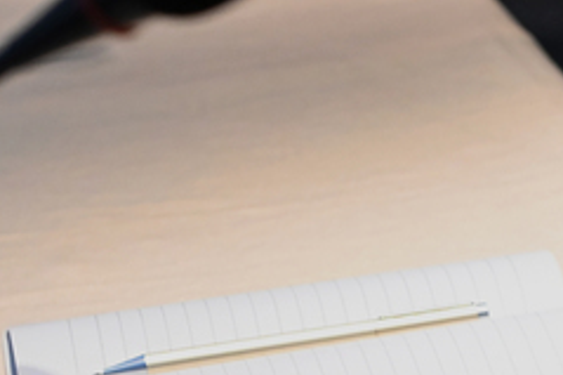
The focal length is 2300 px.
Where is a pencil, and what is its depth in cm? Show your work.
Position in the image: (290, 340)
Edge pixels: (93, 373), (484, 307)
Span in pixels = √((484 - 93)² + (373 - 307)²) = 397 px
Actual span ≈ 13.6 cm
Distance from the camera = focal length × actual span / span in pixels = 2300 × 13.6 / 397 = 78.8 cm
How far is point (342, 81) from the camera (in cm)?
102.9
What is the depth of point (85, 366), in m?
0.79
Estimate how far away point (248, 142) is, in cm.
97.2
